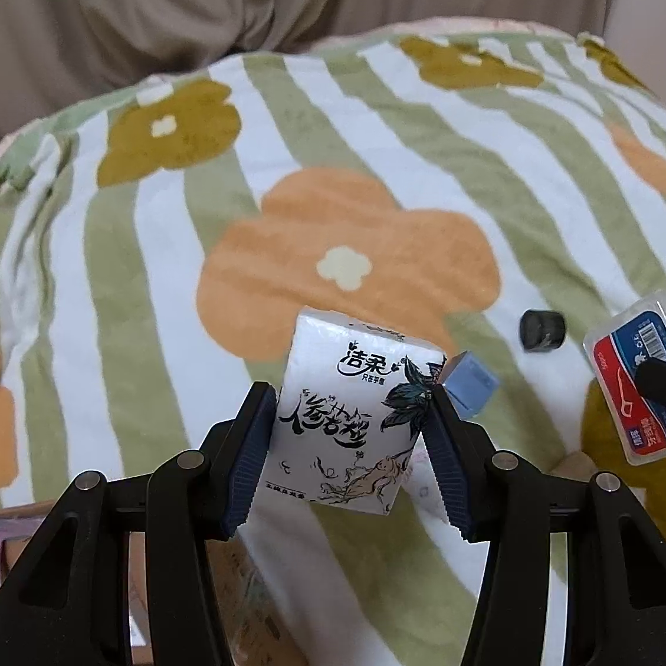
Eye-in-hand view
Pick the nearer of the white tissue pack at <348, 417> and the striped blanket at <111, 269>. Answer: The white tissue pack
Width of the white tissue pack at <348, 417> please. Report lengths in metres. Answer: 0.044 m
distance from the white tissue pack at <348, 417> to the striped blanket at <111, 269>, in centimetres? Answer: 35.8 cm
